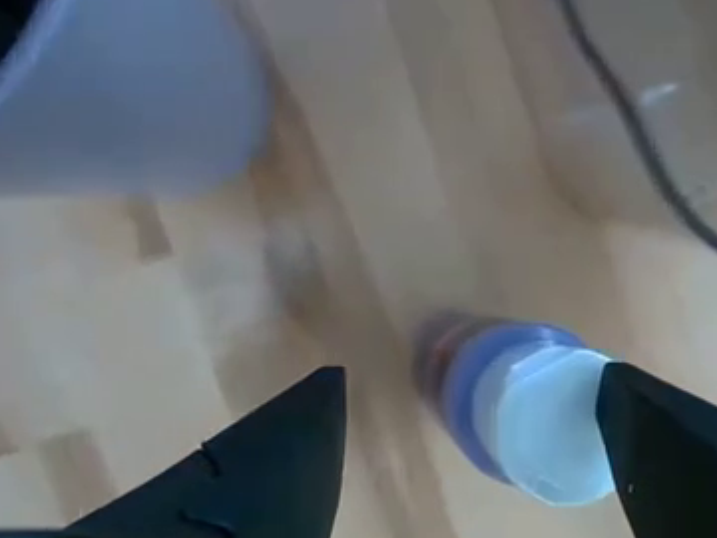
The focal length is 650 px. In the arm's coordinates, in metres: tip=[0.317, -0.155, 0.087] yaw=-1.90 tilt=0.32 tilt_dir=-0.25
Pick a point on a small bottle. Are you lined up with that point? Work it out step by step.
Small bottle: pixel (538, 415)
Spot straight below the gripper: (468, 336)
Gap right in the picture ≈ 0.010 m
Gap up in the picture ≈ -0.005 m
Picture right, in the arm's axes = (cos(yaw), sin(yaw)) = (cos(-1.90), sin(-1.90)) = (-0.323, -0.946)
Picture up, in the arm's axes = (-sin(yaw), cos(yaw)) = (0.946, -0.323)
Move = gap right * picture right + gap up * picture up = 0.010 * (-0.323, -0.946) + (-0.005) * (0.946, -0.323) = (-0.008, -0.008) m
Goal = tip + move = (0.317, -0.155) + (-0.008, -0.008) = (0.309, -0.163) m
Distance to move = sqrt((-0.008)^2 + (-0.008)^2) = 0.011 m
Lined up (within 0.02 m)? 0.011 < 0.02, so yes
